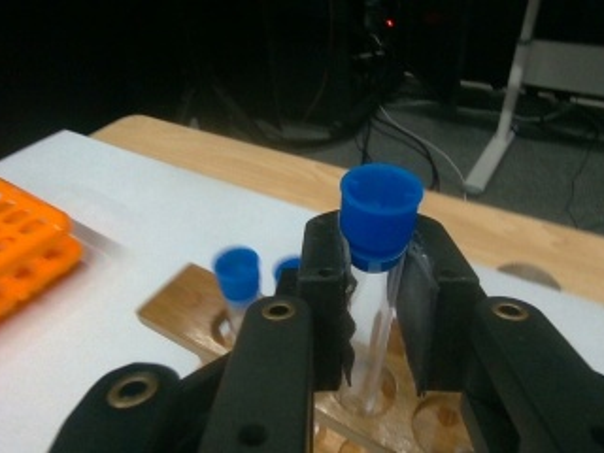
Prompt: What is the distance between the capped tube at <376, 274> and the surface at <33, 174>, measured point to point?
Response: The straight-line distance between the capped tube at <376, 274> and the surface at <33, 174> is 49.2 centimeters.

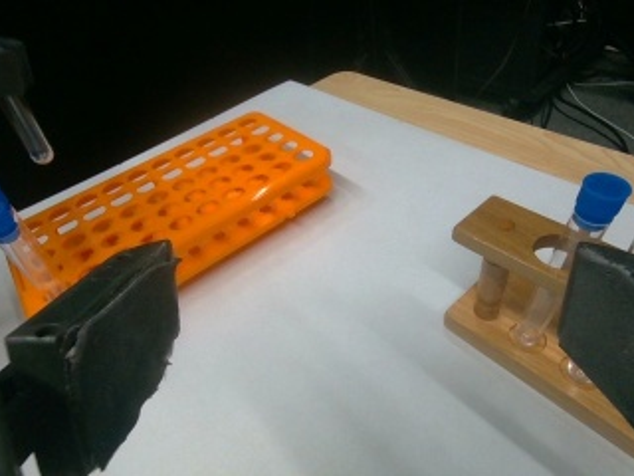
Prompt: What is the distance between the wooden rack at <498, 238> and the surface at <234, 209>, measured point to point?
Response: The straight-line distance between the wooden rack at <498, 238> and the surface at <234, 209> is 18.8 centimeters.

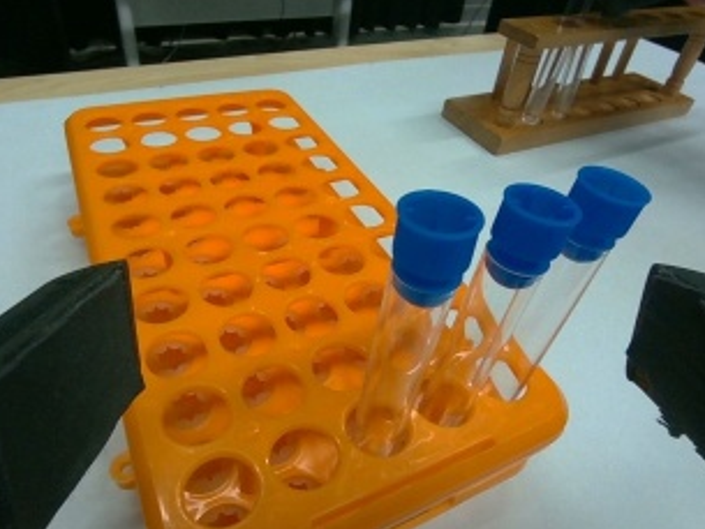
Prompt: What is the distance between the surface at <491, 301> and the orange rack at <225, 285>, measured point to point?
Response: The straight-line distance between the surface at <491, 301> and the orange rack at <225, 285> is 9.8 centimeters.

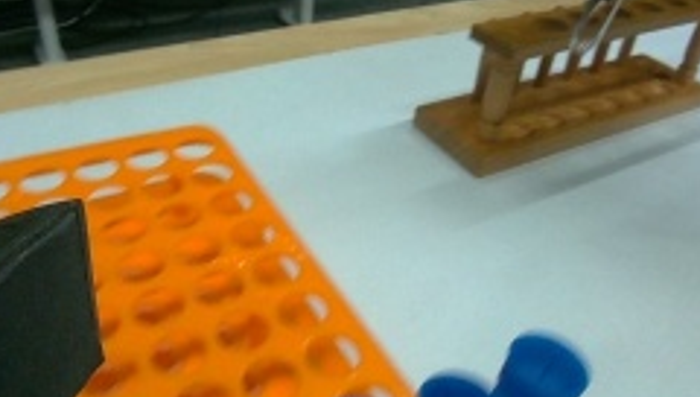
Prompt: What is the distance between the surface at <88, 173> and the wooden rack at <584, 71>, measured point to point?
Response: The straight-line distance between the surface at <88, 173> and the wooden rack at <584, 71> is 36.8 centimeters.

